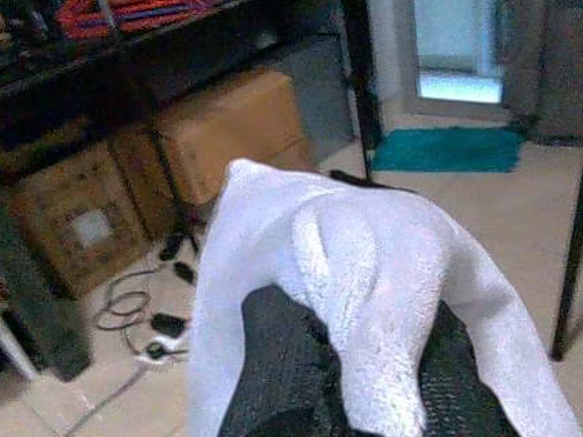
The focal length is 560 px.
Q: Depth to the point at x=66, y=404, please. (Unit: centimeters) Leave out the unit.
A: 127.2
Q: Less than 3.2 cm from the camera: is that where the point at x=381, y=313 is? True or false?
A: False
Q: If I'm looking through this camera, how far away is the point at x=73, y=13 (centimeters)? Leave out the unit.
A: 121.8
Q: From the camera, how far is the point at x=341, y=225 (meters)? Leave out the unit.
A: 0.079
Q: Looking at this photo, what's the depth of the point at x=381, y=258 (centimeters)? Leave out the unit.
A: 7.2
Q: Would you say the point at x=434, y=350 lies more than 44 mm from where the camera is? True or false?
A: True
